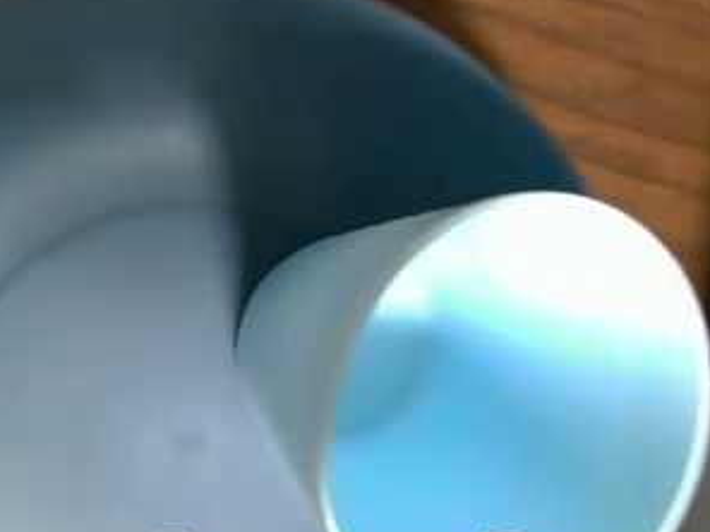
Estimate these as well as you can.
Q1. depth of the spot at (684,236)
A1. 255mm

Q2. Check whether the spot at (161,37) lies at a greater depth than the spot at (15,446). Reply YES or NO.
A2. NO

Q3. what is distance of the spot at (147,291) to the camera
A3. 183mm

